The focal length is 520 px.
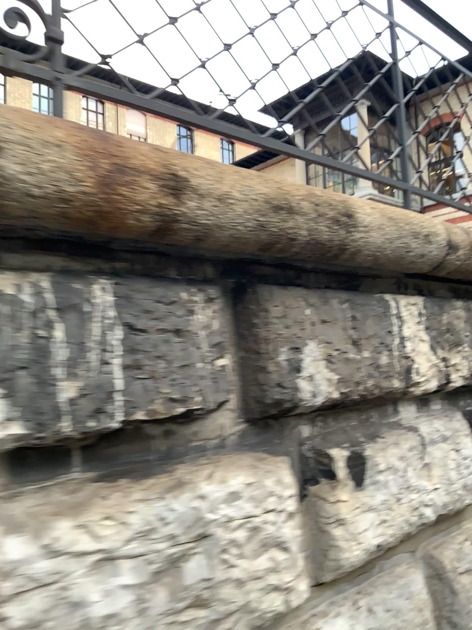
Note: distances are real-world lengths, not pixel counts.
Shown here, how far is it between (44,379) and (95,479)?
0.76 feet

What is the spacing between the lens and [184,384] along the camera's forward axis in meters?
1.10

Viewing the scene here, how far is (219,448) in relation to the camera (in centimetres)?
123

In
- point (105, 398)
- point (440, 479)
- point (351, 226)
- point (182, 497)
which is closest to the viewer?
point (105, 398)

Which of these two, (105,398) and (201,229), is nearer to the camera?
(105,398)

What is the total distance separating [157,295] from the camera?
1097 mm

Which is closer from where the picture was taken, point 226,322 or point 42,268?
point 42,268

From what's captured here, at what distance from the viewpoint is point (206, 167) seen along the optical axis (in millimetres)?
1069

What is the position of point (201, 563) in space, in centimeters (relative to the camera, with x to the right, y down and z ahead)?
(-7, 51, 106)

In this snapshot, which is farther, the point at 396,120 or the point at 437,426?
the point at 396,120

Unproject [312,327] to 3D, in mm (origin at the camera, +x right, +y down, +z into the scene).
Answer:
(208, 52, 1410)

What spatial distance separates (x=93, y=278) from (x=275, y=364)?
51cm

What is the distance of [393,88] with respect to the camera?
2008 millimetres

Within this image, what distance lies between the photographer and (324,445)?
1424mm

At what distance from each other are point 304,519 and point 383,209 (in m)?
0.89

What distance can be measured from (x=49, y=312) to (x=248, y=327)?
52cm

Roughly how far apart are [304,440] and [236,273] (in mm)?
485

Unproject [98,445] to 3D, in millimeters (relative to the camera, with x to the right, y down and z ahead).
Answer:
(-277, 278, 1063)

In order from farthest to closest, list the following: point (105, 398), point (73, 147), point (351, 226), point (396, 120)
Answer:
point (396, 120), point (351, 226), point (105, 398), point (73, 147)

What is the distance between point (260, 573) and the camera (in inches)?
45.2

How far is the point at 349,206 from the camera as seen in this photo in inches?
54.7

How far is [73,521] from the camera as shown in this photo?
903 millimetres

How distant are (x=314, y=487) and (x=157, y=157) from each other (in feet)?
3.06
